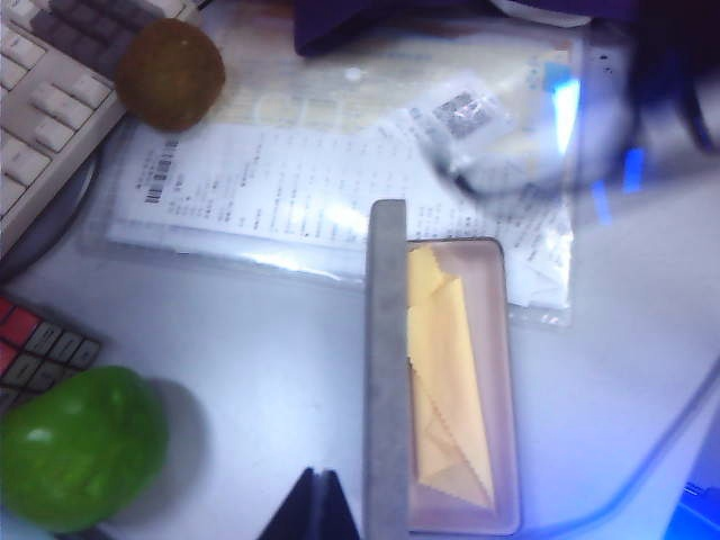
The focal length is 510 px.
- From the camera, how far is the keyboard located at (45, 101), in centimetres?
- 33.9 centimetres
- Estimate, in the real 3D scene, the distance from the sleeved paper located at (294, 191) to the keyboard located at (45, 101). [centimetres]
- 17.6 centimetres
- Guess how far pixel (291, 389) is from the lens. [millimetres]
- 300 millimetres
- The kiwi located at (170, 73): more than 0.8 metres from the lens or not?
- No
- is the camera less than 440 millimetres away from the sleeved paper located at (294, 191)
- Yes
